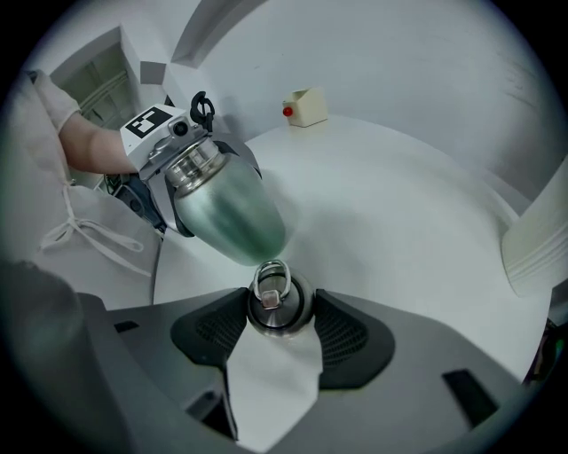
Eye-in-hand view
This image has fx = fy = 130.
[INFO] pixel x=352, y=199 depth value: 6.2 in
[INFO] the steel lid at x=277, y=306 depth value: 3.1 in
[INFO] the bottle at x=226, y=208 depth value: 3.3 in
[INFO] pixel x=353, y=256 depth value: 4.8 in
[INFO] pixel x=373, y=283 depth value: 4.0 in
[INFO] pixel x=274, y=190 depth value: 8.5 in
